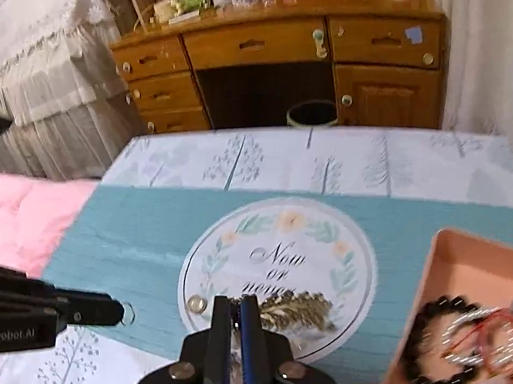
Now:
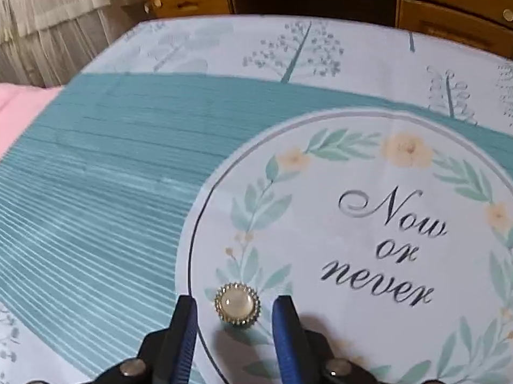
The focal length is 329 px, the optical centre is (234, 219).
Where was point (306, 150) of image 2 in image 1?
[236, 231]
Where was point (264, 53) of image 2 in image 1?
[215, 167]
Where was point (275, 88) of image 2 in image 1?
[221, 194]
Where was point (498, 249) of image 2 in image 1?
[337, 265]
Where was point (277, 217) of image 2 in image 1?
[222, 266]
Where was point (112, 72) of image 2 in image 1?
[122, 185]
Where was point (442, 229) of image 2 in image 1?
[303, 260]
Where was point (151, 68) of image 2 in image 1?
[148, 183]
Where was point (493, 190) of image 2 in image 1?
[339, 235]
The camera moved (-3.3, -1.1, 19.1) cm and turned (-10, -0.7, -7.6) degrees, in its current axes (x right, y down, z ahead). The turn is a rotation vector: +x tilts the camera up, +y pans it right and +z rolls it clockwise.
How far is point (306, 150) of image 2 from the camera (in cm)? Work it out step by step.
Match in image 1: (236, 231)
Lens distortion: small
With the camera's turn undone = (236, 231) rotated by (10, 0.7, 7.6) degrees = (242, 174)
Disparity in x = 242 − 306 = -64 px
Pixels from centre = 242 − 234 = 8 px
Depth = (focal length × move right − pixels from centre × move ahead) ÷ disparity = (329 × (-3.3) − 8 × 19.1) ÷ (-64) = (-1085.7 − 152.8) ÷ (-64) = -1238.5 ÷ (-64) = 19.4 cm
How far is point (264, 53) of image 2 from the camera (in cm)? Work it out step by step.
Match in image 1: (215, 167)
Lens distortion: too large to triangulate
Depth ≈ 26.4 cm
